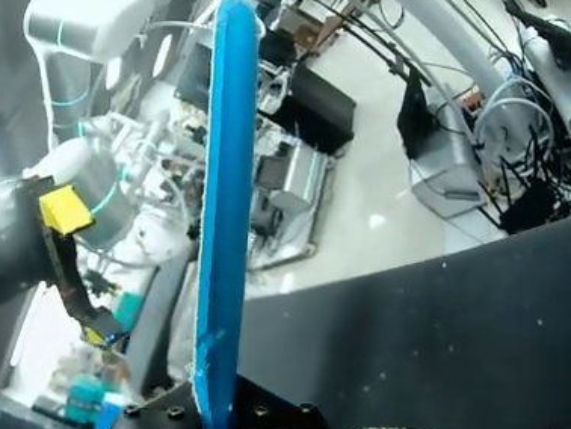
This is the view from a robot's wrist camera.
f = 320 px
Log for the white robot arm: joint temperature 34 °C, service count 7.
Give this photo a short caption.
Wrist view of a cluttered robotics lab
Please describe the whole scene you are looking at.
A long, flat blue object stands upright in the middle of the view, close to the camera. Behind it is a cluttered lab-like room with a white robot arm on the left, a pale shiny floor, and lots of equipment and cables. A large dark surface fills the lower right.
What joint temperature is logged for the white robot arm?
34 °C
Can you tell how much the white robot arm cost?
No, a photo can't show its price.
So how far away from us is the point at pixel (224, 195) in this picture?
I'd estimate 7.3 centimeters.
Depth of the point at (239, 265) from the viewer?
Somewhere near 7.5 centimeters.
